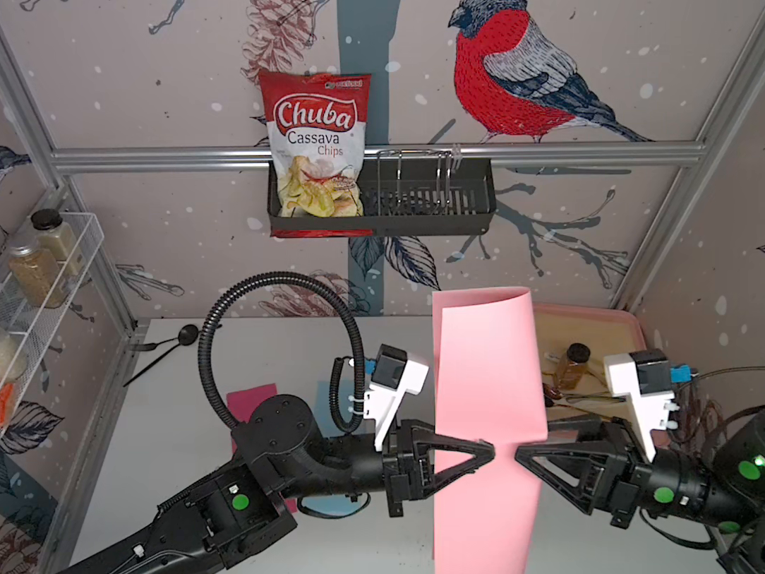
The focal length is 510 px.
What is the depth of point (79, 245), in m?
0.863
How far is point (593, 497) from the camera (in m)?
0.446
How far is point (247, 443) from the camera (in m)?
0.432
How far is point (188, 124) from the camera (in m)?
0.931
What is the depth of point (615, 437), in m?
0.460
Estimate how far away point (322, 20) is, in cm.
81.4
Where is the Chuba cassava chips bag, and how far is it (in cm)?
(315, 125), 83.3 cm
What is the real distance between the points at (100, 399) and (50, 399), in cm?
16.7
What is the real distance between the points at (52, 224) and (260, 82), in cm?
40.6
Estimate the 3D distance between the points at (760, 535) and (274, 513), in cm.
40.2
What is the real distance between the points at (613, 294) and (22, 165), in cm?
127.2
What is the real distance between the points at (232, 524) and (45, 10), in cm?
83.7
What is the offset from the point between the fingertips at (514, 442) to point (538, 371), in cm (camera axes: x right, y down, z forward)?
0.9, -6.9, -3.7
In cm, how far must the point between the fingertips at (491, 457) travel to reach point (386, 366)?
13.8
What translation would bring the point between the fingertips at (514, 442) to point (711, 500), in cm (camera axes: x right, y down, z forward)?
14.6, 3.9, -6.1
